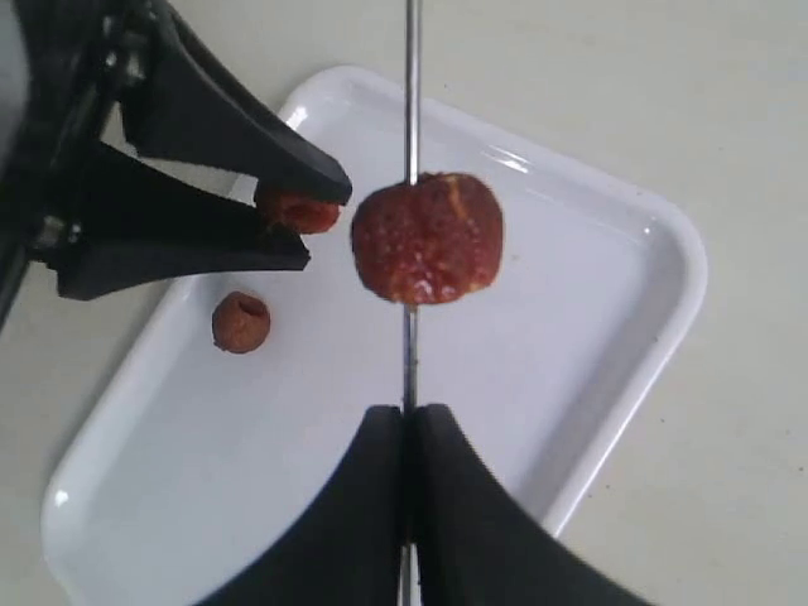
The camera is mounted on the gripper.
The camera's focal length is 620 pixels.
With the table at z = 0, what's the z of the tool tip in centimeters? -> 10.5
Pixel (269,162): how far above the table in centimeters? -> 9.3
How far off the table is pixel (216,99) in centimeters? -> 11.5
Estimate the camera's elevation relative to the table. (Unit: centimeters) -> 22.0
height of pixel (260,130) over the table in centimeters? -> 10.1
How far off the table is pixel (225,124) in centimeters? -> 10.9
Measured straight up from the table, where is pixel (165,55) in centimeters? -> 13.0
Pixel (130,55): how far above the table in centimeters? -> 13.5
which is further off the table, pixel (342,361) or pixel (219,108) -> pixel (219,108)
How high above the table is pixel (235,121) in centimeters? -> 10.8
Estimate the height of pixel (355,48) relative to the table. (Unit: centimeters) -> 0.0
